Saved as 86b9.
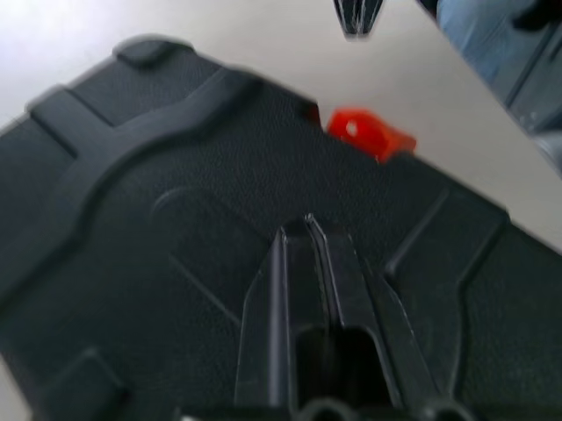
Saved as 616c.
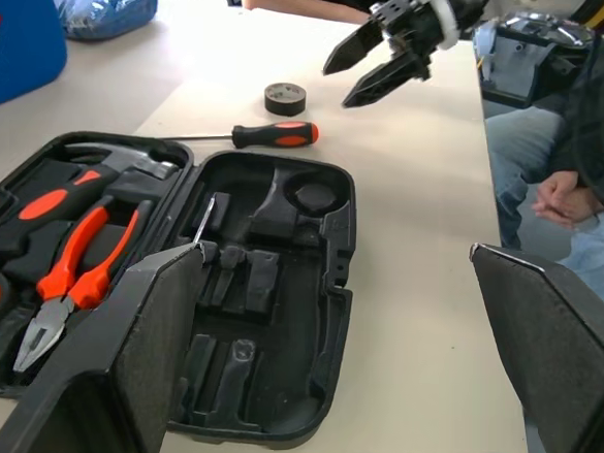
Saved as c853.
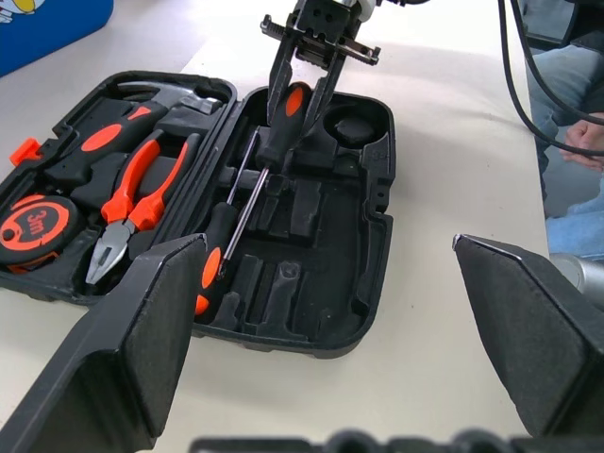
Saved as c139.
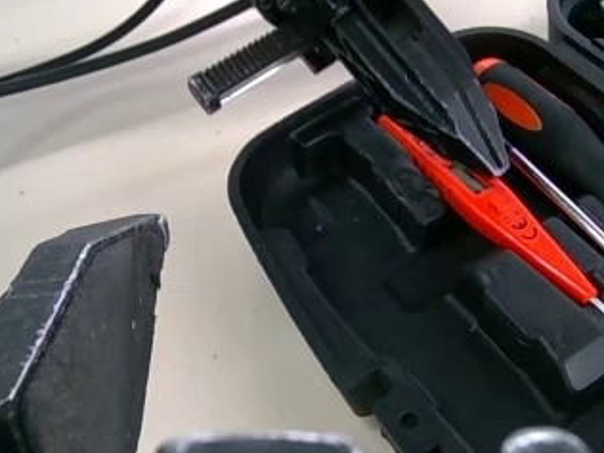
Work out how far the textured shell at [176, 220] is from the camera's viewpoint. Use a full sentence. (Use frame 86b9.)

The depth of the textured shell at [176, 220] is 11.1 centimeters.

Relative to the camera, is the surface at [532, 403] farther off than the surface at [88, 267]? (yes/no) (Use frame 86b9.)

No

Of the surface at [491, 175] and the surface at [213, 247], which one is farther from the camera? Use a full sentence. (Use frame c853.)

Between the surface at [213, 247] and the surface at [491, 175], the object deeper in the scene is the surface at [491, 175].

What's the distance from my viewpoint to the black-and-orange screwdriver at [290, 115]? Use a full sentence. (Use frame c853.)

The range from the camera to the black-and-orange screwdriver at [290, 115] is 29.6 centimeters.

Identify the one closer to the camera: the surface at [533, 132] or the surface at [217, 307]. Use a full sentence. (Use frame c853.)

Comparing the surface at [533, 132] and the surface at [217, 307], the smaller distance from the camera belongs to the surface at [217, 307].

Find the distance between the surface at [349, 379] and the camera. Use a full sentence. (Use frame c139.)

Judging by eye, the surface at [349, 379] is 20.9 centimeters from the camera.

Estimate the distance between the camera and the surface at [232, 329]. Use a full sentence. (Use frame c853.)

The surface at [232, 329] has a depth from the camera of 21.6 centimeters.

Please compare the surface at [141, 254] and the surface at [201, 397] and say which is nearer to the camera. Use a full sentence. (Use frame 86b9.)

Comparing the surface at [141, 254] and the surface at [201, 397], the smaller distance from the camera belongs to the surface at [201, 397].

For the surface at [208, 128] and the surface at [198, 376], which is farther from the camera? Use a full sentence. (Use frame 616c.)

Checking the surface at [208, 128] against the surface at [198, 376], the farther from the camera turns out to be the surface at [208, 128].

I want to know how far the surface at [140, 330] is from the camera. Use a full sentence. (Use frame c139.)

The photo places the surface at [140, 330] at a depth of 9.2 centimeters.

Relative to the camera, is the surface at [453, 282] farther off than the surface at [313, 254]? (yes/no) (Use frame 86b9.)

Yes

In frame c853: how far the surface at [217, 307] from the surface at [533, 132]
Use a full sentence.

The straight-line distance between the surface at [217, 307] and the surface at [533, 132] is 33.2 centimeters.

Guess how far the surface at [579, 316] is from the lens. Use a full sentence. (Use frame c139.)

The distance between the lens and the surface at [579, 316] is 21.6 centimeters.

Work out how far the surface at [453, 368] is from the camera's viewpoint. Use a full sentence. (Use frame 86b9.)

The surface at [453, 368] sits 8.4 centimeters from the camera.

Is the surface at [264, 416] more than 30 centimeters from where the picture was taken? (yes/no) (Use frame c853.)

No

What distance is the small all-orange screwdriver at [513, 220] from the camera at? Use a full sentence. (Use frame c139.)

From where the picture was taken, the small all-orange screwdriver at [513, 220] is about 24.0 centimeters away.

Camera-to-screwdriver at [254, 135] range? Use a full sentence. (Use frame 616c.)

The estimated depth of the screwdriver at [254, 135] from the camera is 42.7 centimeters.

